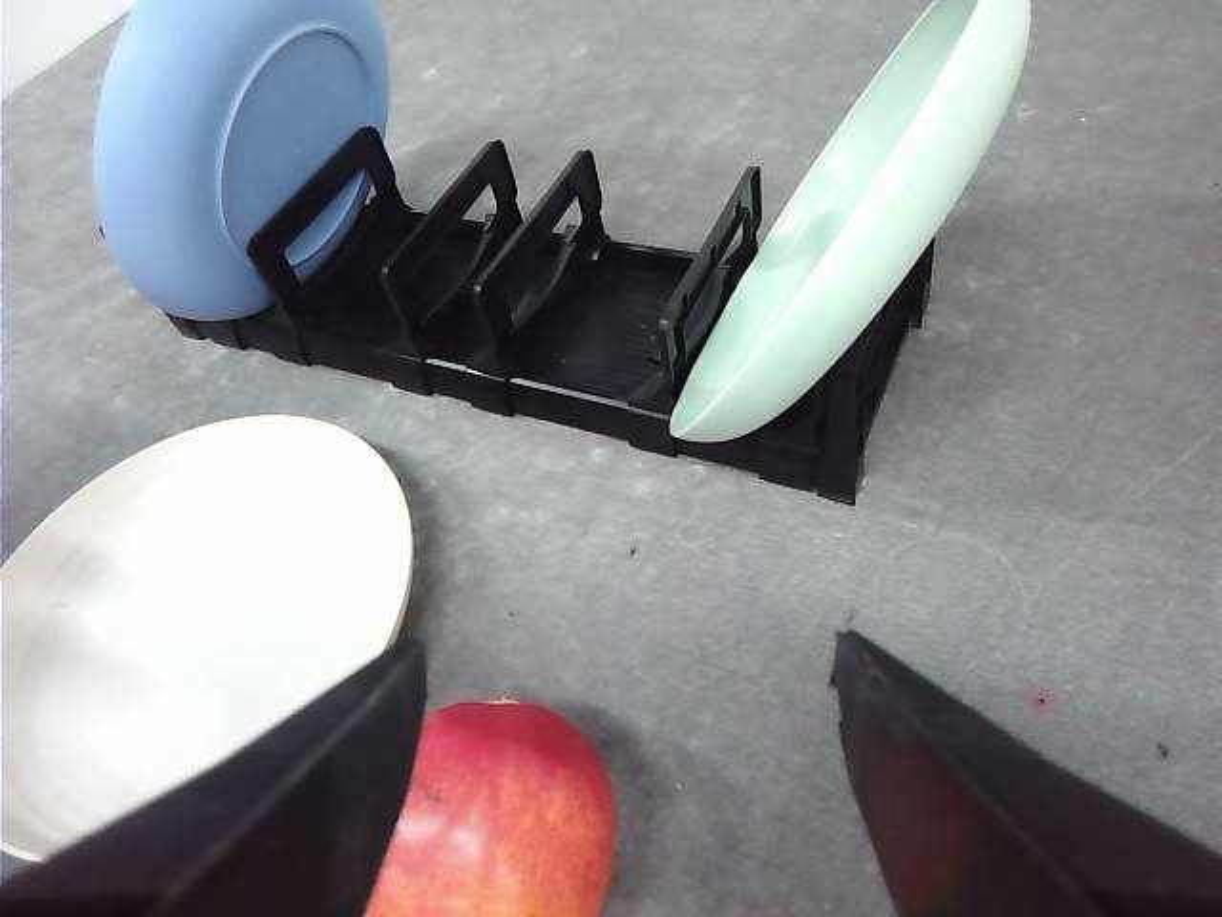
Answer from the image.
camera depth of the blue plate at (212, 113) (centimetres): 35.8
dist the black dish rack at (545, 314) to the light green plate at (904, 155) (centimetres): 24.8
